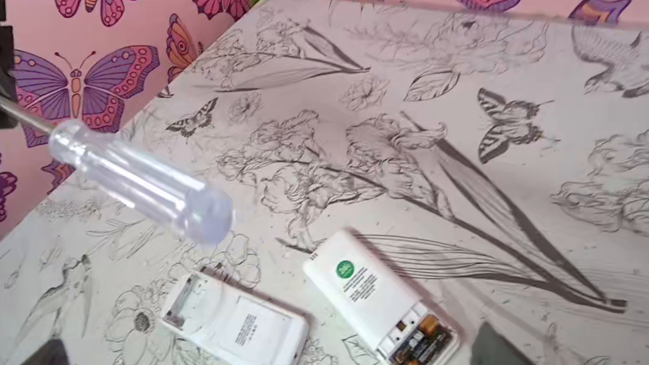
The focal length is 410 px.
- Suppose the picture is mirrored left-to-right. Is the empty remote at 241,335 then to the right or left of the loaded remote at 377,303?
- Right.
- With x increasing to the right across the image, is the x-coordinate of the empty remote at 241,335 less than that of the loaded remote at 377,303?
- Yes.
